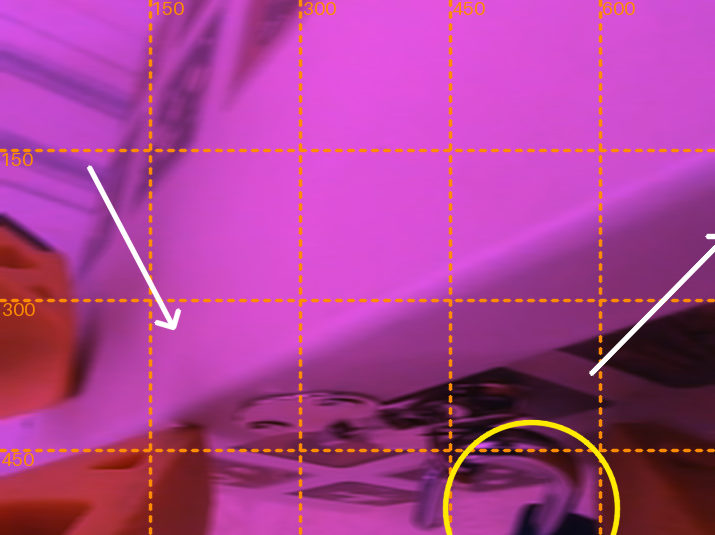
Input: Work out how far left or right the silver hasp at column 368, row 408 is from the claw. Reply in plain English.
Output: For the fingers to line up with the silver hasp at column 368, row 408, the hand should shift 0.4 centimetres to the left.
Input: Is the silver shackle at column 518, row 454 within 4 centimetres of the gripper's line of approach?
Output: yes
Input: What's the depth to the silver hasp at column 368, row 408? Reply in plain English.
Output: The distance between the lens and the silver hasp at column 368, row 408 is 8.4 centimetres.
